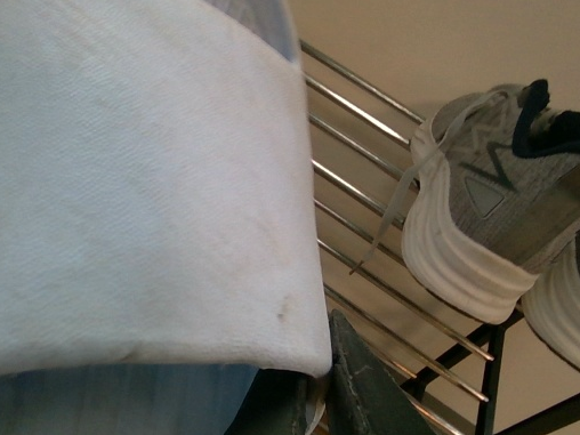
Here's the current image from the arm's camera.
**Question:** Estimate how far from the lens the slipper seen at x=109, y=172 is. (Unit: mm)
**Answer:** 61 millimetres

**Question:** distance from camera to pixel x=174, y=293 (mm)?
**Answer:** 60 millimetres

**Question:** What distance is pixel x=13, y=171 from the camera at (mm)?
**Answer:** 60 millimetres

**Question:** Camera distance of pixel x=94, y=154 (mm)?
**Answer:** 61 millimetres

